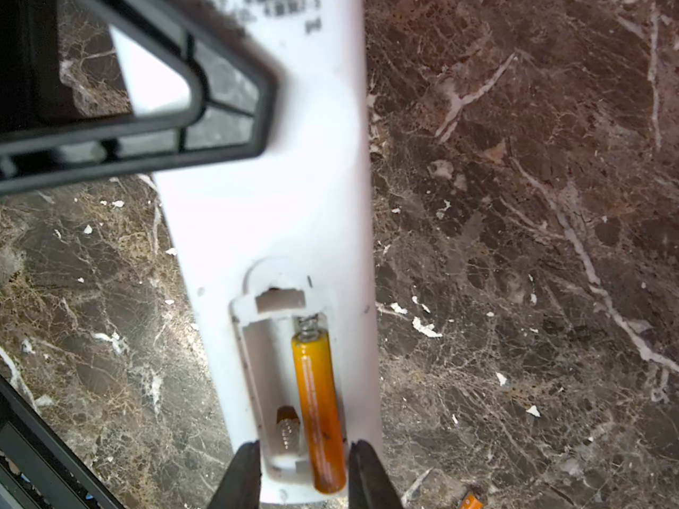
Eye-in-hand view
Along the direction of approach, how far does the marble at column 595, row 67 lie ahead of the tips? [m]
Close to 0.194 meters.
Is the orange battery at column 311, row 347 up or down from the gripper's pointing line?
The gripper should go up.
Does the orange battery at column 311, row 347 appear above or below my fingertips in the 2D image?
The orange battery at column 311, row 347 appears above the fingertips in the 2D image.
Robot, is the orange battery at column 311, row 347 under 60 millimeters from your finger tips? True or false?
True.
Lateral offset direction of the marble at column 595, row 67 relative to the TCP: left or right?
Should be right.
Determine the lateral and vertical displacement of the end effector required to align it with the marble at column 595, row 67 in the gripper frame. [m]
Go 0.193 meters to the right and 0.087 meters up.
